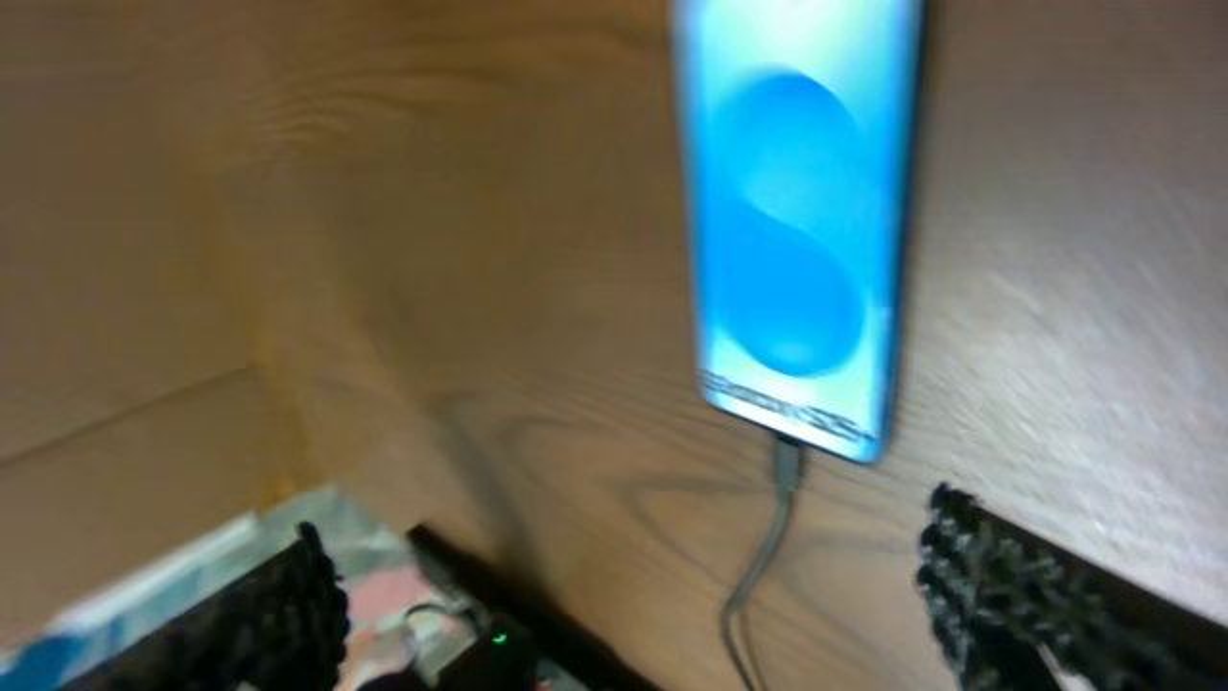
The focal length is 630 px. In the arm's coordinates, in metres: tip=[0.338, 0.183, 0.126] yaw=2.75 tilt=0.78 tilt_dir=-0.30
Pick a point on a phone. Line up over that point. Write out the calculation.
Phone: at (795, 66)
Spot straight below the gripper: (944, 300)
Gap right in the picture ≈ -0.051 m
Gap up in the picture ≈ 0.061 m
Picture right, in the arm's axes = (cos(yaw), sin(yaw)) = (cos(2.75), sin(2.75)) = (-0.924, 0.382)
Picture up, in the arm's axes = (-sin(yaw), cos(yaw)) = (-0.382, -0.924)
Move = gap right × picture right + gap up × picture up = -0.051 × (-0.924, 0.382) + 0.061 × (-0.382, -0.924) = (0.024, -0.076) m
Target = tip + move = (0.338, 0.183) + (0.024, -0.076) = (0.362, 0.107) m
Distance to move = √(0.024² + (-0.076)²) = 0.080 m
Lined up before moving (within 0.02 m)? 0.080 ≥ 0.02, so no
